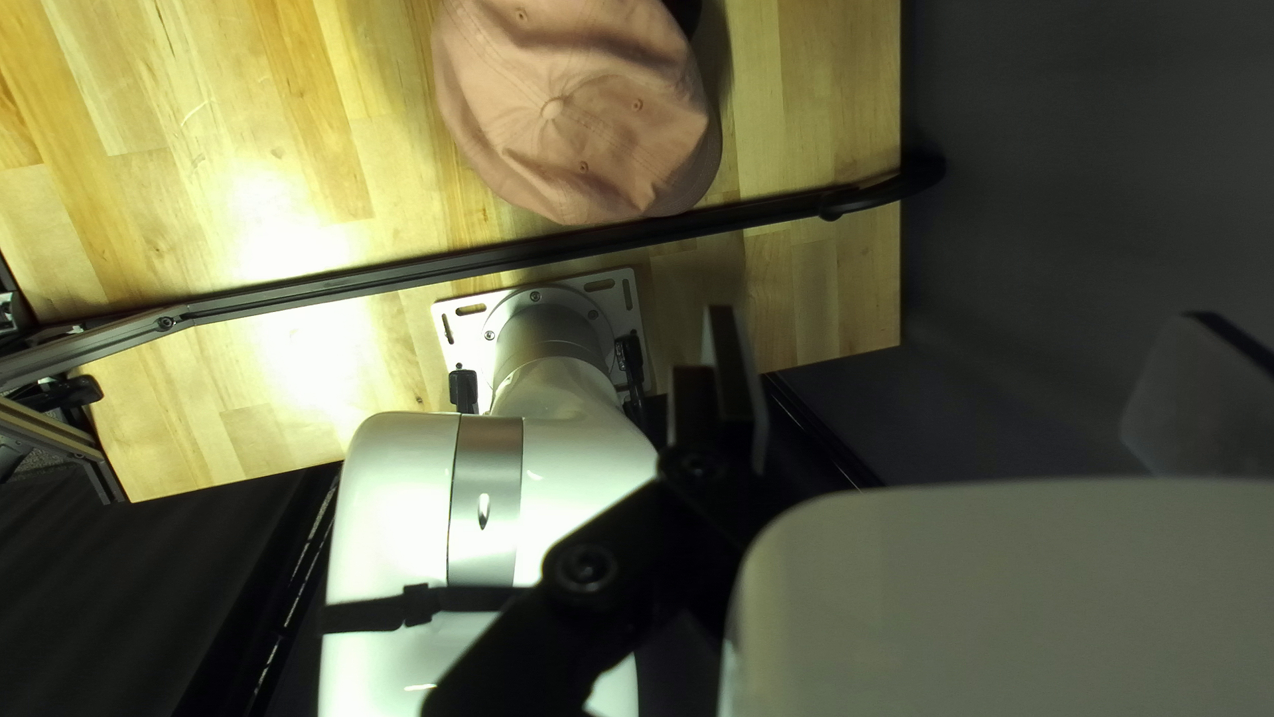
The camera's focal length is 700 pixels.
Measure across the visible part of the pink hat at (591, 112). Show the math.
Physical span ≈ 19.1 cm
Endpoints: (440, 112), (714, 112)
Apparent span = 714 - 440 = 274 px
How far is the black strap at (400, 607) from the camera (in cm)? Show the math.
Physical span ≈ 9.6 cm
Endpoints: (321, 623), (511, 587)
Apparent span = sqrt((511 - 321)^2 + (623 - 587)^2) = 193 px
Distance from the camera = focal length * physical span / apparent span = 700 * 9.6 / 193 = 34.8 cm
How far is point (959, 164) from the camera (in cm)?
60.0
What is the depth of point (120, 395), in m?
0.629
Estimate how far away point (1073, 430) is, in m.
0.534
